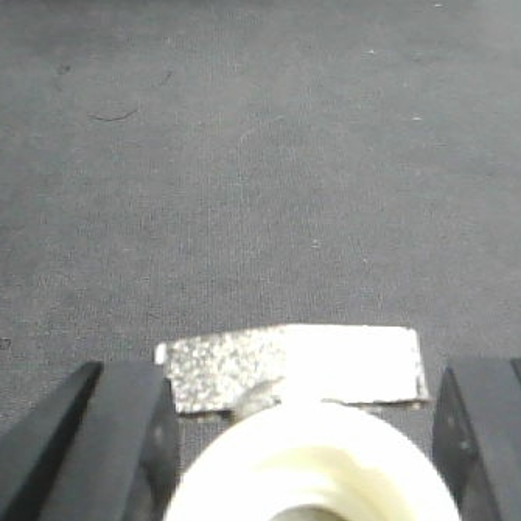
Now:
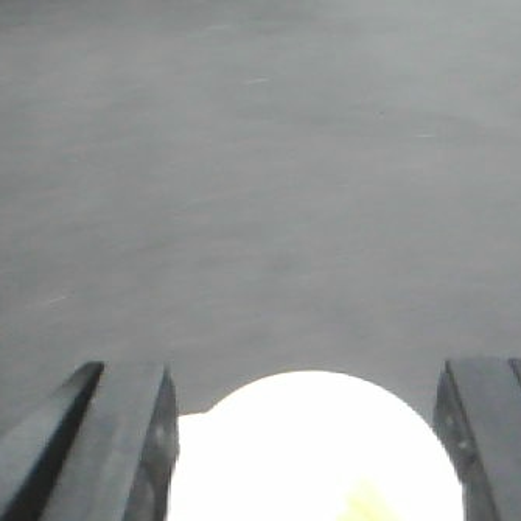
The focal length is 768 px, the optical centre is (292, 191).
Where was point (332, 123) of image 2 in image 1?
[498, 172]
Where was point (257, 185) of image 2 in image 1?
[418, 242]
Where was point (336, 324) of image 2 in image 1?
hidden
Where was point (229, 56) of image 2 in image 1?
[378, 84]
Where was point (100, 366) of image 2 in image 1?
on the gripper
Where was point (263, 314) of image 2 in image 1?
hidden
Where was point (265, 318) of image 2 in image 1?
hidden
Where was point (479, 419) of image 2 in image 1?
on the gripper
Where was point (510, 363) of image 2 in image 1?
on the gripper
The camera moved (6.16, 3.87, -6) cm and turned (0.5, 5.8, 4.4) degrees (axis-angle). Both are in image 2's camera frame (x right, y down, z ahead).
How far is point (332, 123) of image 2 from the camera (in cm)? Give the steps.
Same point in image 1: (498, 172)
Lens distortion: small
Corrected for the turn = (498, 172) rotated by (-0.5, -5.8, -4.4) degrees = (415, 167)
Disparity in x = 415 − 332 = 83 px
Pixels from centre = 415 − 292 = 123 px
Depth = (focal length × move right − pixels from centre × move ahead) ÷ disparity = (768 × 6.16 − 123 × (-6)) ÷ 83 = (4730.88 − (-738)) ÷ 83 = 5468.88 ÷ 83 = 65.9 cm
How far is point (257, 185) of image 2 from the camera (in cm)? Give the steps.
Same point in image 1: (418, 242)
Lens distortion: small
Corrected for the turn = (418, 242) rotated by (-0.5, -5.8, -4.4) degrees = (343, 241)
Disparity in x = 343 − 257 = 86 px
Pixels from centre = 343 − 292 = 51 px
Depth = (focal length × move right − pixels from centre × move ahead) ÷ disparity = (768 × 6.16 − 51 × (-6)) ÷ 86 = (4730.88 − (-306)) ÷ 86 = 5036.88 ÷ 86 = 58.6 cm
